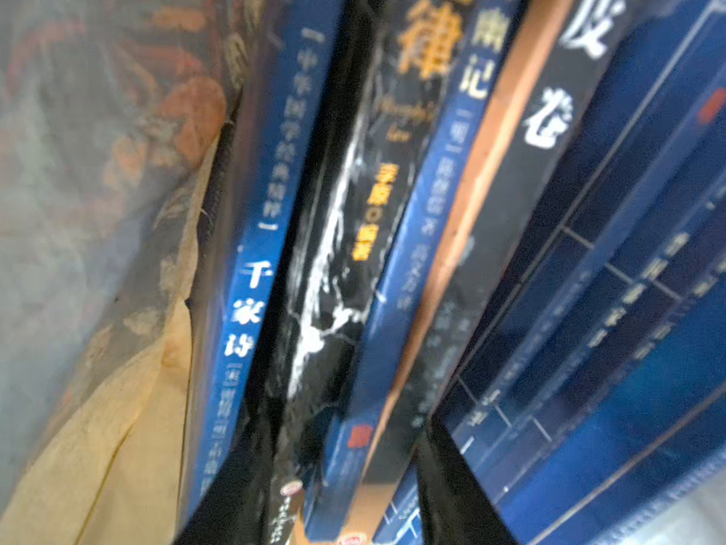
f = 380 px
what in-plane offset gets the end effector aligned with the books at (392,174) in the wrist cam view
I need it in inches.
0.3 in to the right, 2.7 in up
depth from camera for the books at (392,174)
I need it in inches.
about 2.3 in
